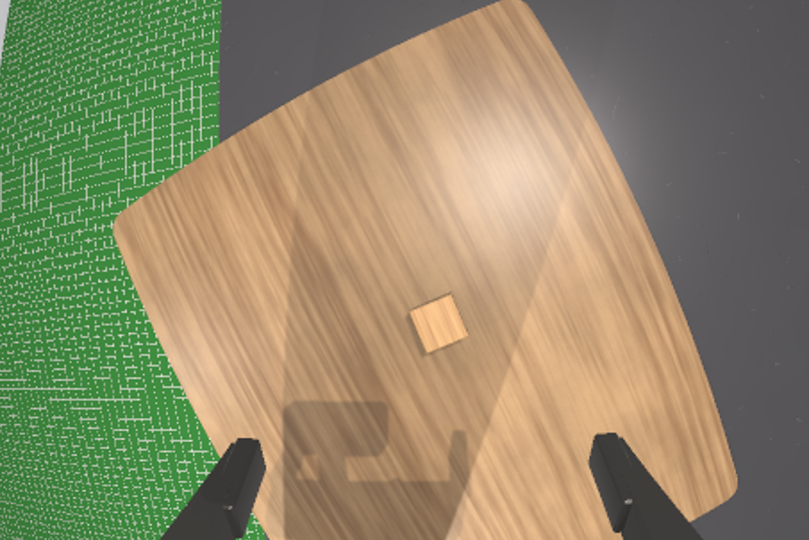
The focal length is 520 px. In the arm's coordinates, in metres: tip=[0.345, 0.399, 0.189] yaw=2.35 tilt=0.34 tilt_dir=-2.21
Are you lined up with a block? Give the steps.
Block: pixel (438, 322)
Going straight down, the gripper lands at: (442, 336)
Error right in the picture ≈ -0.003 m
Error up in the picture ≈ 0.008 m
Picture right, in the arm's axes = (cos(yaw), sin(yaw)) = (cos(2.35), sin(2.35)) = (-0.703, 0.711)
Picture up, in the arm's axes = (-sin(yaw), cos(yaw)) = (-0.711, -0.703)
Move = error right × picture right + error up × picture up = -0.003 × (-0.703, 0.711) + 0.008 × (-0.711, -0.703) = (-0.004, -0.008) m
Goal = tip + move = (0.345, 0.399) + (-0.004, -0.008) = (0.341, 0.391) m
Length of the move = √((-0.004)² + (-0.008)²) = 0.009 m
Lined up (within 0.02 m)? 0.009 < 0.02, so yes
